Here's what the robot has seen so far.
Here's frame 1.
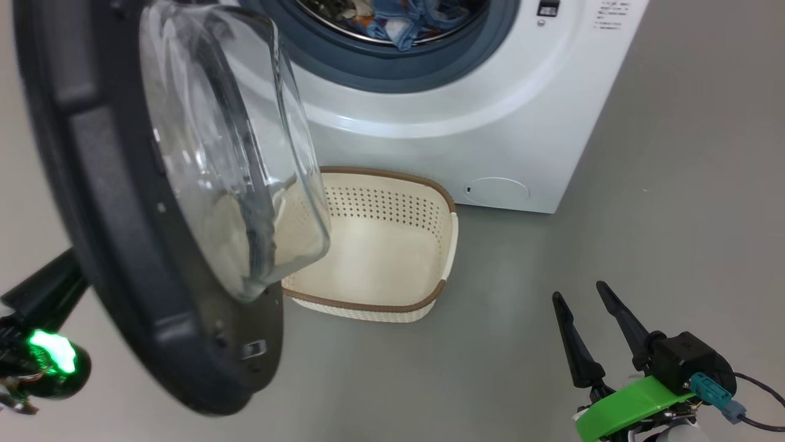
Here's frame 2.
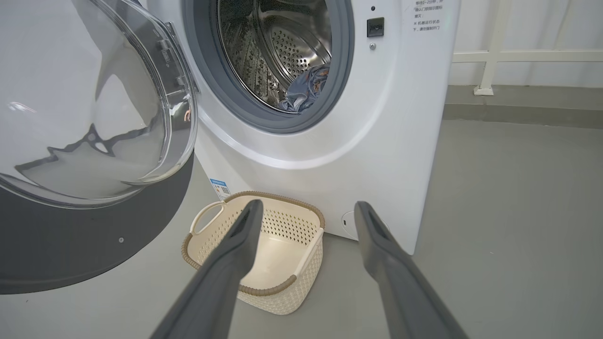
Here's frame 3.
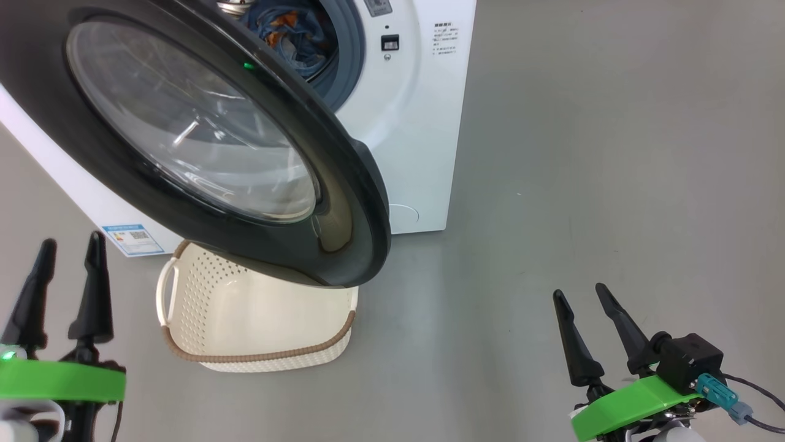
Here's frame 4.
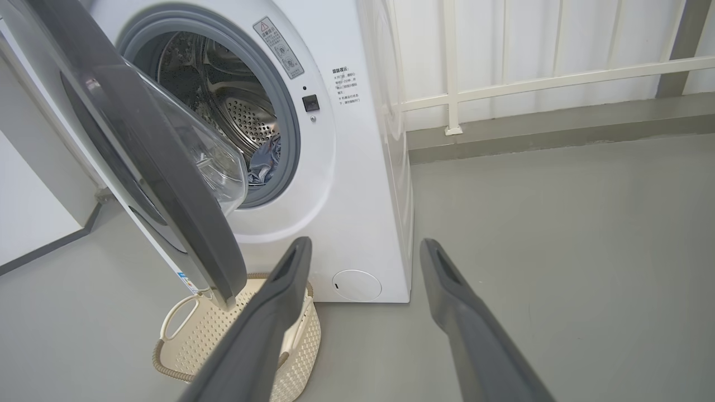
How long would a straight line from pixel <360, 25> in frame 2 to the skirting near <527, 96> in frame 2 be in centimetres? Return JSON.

{"value_cm": 93.0}

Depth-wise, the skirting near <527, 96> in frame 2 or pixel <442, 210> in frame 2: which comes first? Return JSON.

{"value": "pixel <442, 210> in frame 2"}

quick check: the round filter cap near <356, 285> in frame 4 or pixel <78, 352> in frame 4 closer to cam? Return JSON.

{"value": "round filter cap near <356, 285> in frame 4"}

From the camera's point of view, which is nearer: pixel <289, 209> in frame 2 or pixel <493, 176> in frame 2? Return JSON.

{"value": "pixel <289, 209> in frame 2"}

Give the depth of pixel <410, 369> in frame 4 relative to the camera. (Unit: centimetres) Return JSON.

{"value_cm": 46.1}

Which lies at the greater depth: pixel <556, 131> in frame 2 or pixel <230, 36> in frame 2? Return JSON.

{"value": "pixel <556, 131> in frame 2"}

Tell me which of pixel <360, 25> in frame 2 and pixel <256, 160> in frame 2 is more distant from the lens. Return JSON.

{"value": "pixel <256, 160> in frame 2"}

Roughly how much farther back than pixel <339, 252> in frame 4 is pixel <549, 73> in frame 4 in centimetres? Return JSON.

{"value_cm": 46.1}

